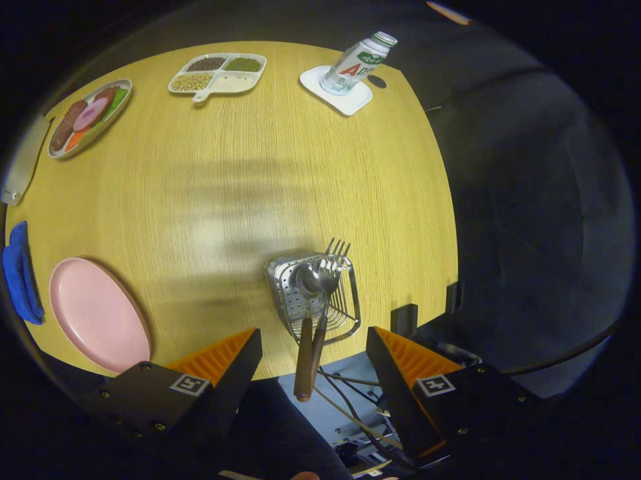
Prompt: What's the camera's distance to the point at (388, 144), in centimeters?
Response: About 37.4 cm

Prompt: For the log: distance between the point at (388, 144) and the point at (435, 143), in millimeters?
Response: About 191 mm

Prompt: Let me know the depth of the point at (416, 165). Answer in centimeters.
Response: About 40.4 cm

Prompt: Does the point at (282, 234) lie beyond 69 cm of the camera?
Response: Nope

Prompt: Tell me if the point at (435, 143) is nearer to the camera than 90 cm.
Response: Yep

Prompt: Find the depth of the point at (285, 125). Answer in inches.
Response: About 11.7 in

